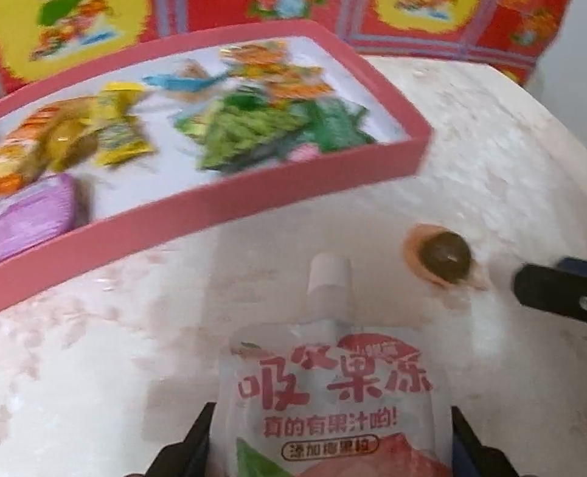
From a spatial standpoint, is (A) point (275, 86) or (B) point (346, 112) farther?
(A) point (275, 86)

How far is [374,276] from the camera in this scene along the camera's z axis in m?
0.166

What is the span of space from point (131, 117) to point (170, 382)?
16.0 centimetres

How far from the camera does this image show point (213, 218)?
0.171m

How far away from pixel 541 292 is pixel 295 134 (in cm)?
13.3

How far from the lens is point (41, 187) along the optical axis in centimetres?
16.4

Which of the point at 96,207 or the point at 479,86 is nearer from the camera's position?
the point at 96,207

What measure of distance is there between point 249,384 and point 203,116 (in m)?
0.151

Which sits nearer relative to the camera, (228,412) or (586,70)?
(228,412)

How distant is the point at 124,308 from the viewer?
14.8cm

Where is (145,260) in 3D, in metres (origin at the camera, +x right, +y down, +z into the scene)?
(-0.069, 0.008, 0.163)

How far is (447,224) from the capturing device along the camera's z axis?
19.1cm

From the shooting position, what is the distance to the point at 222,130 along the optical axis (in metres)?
0.170

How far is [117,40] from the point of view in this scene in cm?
22.9

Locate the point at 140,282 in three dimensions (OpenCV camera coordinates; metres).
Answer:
(-0.069, 0.017, 0.156)

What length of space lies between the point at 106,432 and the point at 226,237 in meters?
0.101

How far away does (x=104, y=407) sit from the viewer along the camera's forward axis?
0.397 feet

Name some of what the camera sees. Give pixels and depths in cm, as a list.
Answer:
- shallow pink tray [199, 215]: 16.5 cm
- peach jelly pouch [330, 440]: 8.7 cm
- table [528, 154]: 24.5 cm
